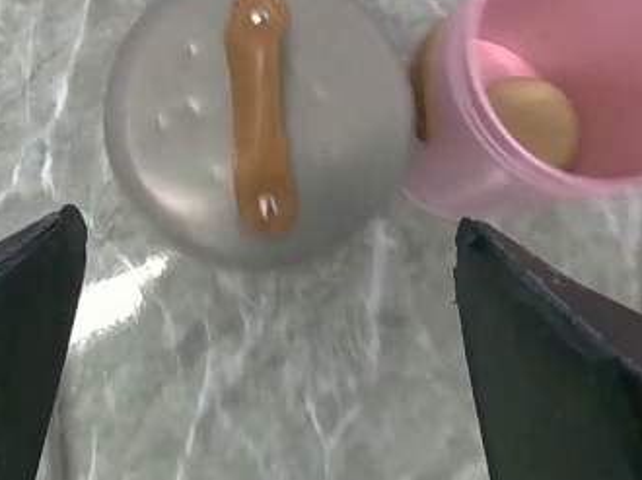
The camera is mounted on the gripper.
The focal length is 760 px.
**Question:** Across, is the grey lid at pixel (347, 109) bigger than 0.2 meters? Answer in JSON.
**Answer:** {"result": false}

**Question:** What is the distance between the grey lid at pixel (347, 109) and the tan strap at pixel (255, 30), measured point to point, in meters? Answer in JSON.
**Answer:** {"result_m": 0.041}

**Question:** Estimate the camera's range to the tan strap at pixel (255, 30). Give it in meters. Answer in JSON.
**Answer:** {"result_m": 0.252}

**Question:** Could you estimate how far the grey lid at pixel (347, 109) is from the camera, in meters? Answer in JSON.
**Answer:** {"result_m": 0.260}

